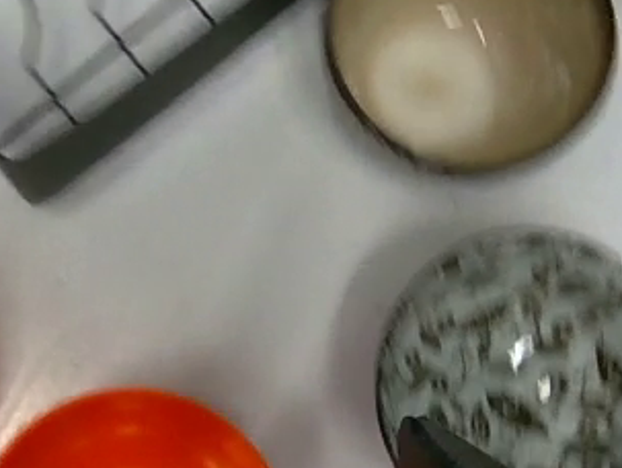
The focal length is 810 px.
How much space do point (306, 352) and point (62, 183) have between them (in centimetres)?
12.3

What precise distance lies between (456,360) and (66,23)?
217 millimetres

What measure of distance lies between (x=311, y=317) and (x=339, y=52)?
108 mm

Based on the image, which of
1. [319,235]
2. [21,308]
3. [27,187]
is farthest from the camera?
[319,235]

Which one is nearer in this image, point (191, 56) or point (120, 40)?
point (191, 56)

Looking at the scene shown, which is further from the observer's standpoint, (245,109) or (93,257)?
(245,109)

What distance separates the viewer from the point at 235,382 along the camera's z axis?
33.4 centimetres

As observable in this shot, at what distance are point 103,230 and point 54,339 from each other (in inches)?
2.00

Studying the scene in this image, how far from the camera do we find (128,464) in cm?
29.5

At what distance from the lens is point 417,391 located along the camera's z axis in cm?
33.2

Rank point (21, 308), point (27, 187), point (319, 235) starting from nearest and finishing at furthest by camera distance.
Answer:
point (27, 187) → point (21, 308) → point (319, 235)

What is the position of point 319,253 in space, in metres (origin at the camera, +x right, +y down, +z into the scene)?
(0.003, 0.009, 0.353)

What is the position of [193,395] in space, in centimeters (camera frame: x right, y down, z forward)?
(-4.9, 6.8, 33.0)

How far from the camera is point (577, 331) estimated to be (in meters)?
0.339

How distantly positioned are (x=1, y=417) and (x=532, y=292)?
0.731 feet

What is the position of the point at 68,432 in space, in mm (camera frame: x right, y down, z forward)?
(-88, 72, 278)

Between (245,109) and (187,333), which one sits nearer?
(187,333)

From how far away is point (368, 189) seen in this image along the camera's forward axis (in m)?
0.363

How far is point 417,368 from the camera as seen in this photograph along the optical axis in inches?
13.13

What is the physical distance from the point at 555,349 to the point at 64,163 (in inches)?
8.37

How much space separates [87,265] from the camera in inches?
13.14

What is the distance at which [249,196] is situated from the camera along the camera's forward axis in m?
0.353

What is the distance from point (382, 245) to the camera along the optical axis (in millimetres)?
358
